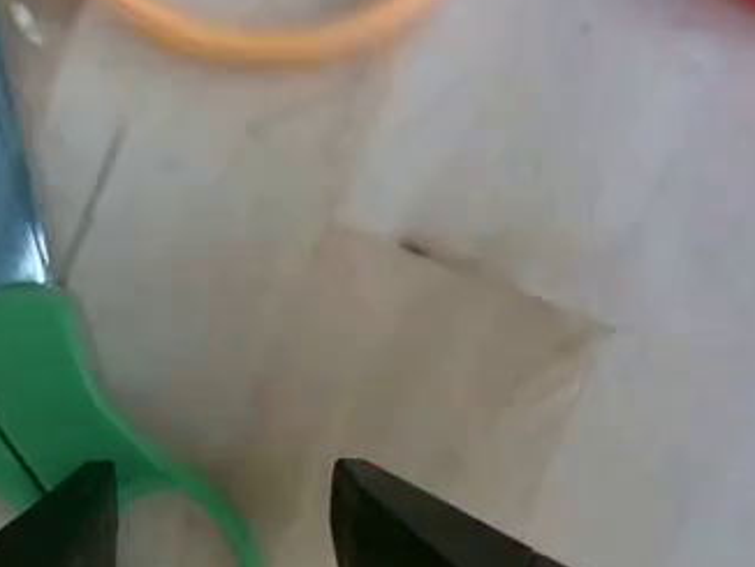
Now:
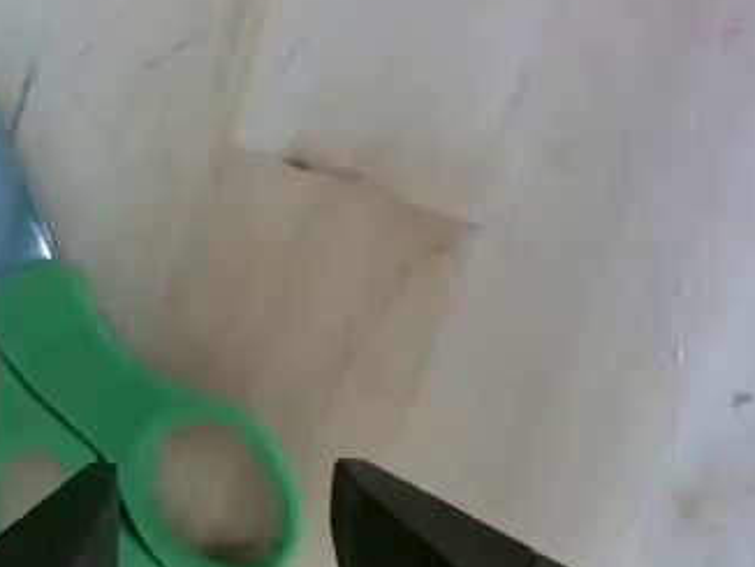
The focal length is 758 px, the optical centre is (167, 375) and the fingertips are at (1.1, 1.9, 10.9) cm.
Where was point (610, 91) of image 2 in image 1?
out of view
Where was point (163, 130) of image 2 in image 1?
[262, 202]
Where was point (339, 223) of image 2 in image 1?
[454, 313]
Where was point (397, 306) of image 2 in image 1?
[510, 415]
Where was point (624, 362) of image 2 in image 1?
out of view
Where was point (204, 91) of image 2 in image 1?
[309, 157]
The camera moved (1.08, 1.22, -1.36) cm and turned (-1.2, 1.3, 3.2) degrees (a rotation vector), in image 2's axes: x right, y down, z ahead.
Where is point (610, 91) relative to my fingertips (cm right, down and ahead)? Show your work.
Match in image 1: out of view, so can't triangulate
Depth ≈ 12.4 cm
Right of the camera = (x - centre x) × depth / focal length = (610 - 167) × 12.4 / 758 = 7.2 cm
Down from the camera = (y - centre y) × depth / focal length = (91 - 375) × 12.4 / 758 = -4.6 cm
From the fingertips = (right, down, depth) - fingertips = (7.2, -4.6, 12.4) - (1.1, 1.9, 10.9) = (6.1, -6.5, 1.5) cm
Between the fingers? no
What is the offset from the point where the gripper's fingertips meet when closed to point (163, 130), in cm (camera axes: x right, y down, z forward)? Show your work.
Match in image 1: (262, 202)
Lens distortion: small
With the camera's turn undone = (262, 202) rotated by (1.2, -1.3, -3.2) degrees = (235, 181)
Disparity in x = 235 - 163 = 72 px
Pixels from centre = 235 - 167 = 68 px
Depth = (focal length × move right - pixels from centre × move ahead) / disparity = (758 × 1.08 - 68 × (-1.36)) / 72 = (818.64 - (-92.48)) / 72 = 911.12 / 72 = 12.7 cm
Right of the camera = (x - centre x) × depth / focal length = (163 - 167) × 12.7 / 758 = -0.1 cm
Down from the camera = (y - centre y) × depth / focal length = (130 - 375) × 12.7 / 758 = -4.1 cm
From the fingertips = (right, down, depth) - fingertips = (-0.1, -4.1, 12.7) - (1.1, 1.9, 10.9) = (-1.2, -6.0, 1.8) cm
Between the fingers? no
